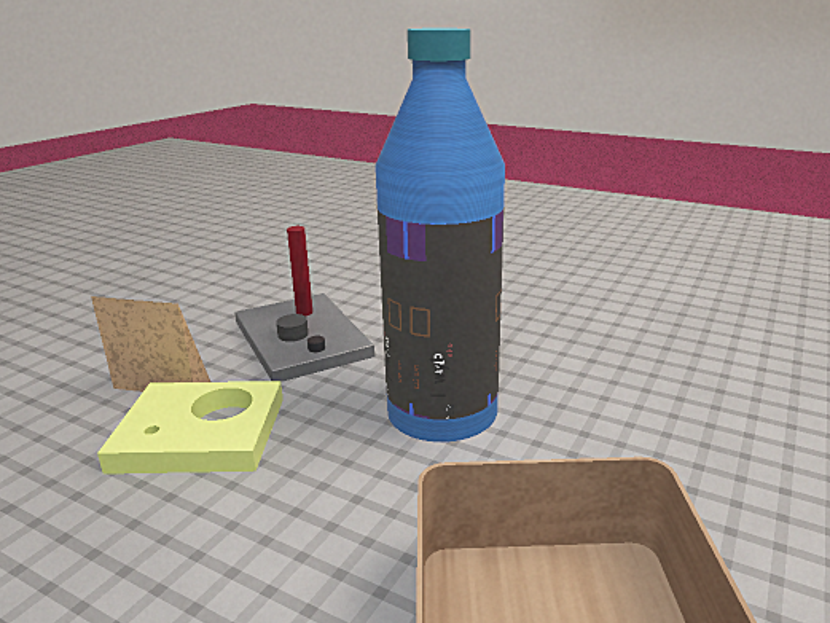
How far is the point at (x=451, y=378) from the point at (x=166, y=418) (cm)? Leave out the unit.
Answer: 16.0
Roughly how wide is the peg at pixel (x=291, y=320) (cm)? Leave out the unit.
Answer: 2.1
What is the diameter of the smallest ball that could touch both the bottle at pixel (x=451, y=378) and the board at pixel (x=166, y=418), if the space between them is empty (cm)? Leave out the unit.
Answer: 6.5
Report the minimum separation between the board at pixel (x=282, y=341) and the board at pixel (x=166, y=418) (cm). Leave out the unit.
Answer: 1.9
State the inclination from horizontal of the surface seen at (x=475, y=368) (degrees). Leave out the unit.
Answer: 90
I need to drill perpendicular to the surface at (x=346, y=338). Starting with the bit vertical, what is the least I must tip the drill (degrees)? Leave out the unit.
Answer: 0
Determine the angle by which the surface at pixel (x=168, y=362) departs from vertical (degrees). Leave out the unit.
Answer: 0
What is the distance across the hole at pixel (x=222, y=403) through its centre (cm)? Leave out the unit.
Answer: 3.4
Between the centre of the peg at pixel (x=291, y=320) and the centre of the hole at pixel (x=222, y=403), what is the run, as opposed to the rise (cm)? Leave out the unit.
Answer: 9.5
